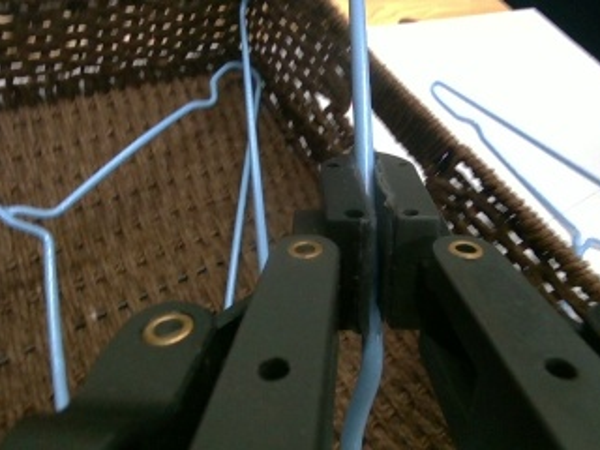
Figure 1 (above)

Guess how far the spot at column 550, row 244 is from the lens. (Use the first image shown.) 17.9 centimetres
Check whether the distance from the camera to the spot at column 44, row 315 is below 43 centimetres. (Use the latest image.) yes
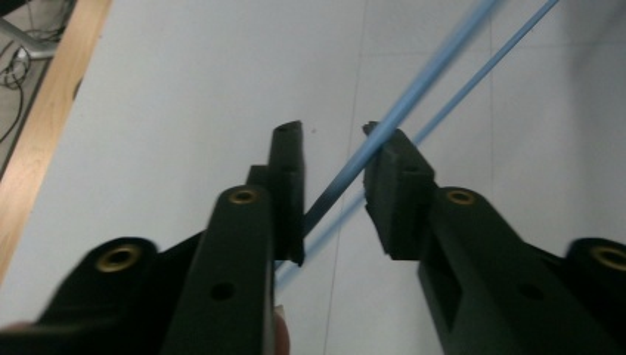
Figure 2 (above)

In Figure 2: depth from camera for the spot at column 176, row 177 26.5 centimetres
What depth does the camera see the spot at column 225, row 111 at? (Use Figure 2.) 27.1 centimetres
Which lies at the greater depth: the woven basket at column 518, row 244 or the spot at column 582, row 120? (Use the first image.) the spot at column 582, row 120
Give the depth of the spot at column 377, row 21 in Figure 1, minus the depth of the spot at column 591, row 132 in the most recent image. 33.7 centimetres
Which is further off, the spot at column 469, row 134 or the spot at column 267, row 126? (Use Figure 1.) the spot at column 469, row 134
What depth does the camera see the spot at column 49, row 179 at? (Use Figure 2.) 30.8 centimetres
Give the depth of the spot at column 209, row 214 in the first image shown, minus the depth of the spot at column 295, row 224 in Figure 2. 19.1 centimetres
